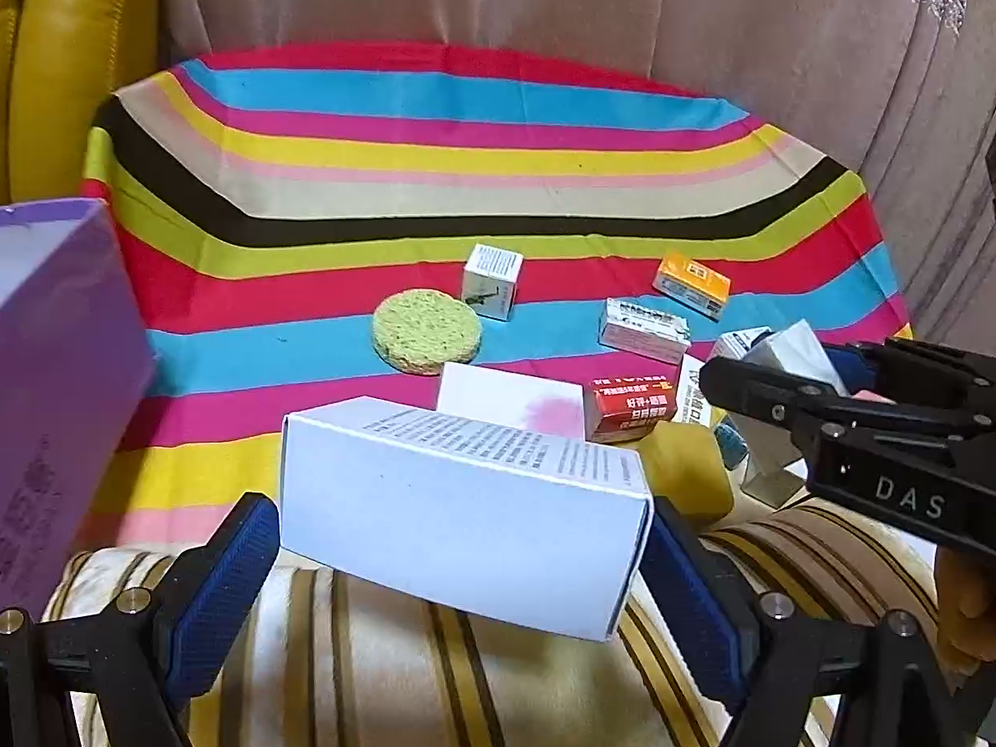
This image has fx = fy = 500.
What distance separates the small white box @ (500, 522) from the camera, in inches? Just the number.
3.8
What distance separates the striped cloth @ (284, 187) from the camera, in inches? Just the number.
18.7
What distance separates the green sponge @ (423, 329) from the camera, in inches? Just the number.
13.8
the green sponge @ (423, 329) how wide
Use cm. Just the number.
7.6
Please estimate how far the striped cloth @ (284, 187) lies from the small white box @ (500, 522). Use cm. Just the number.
47.1
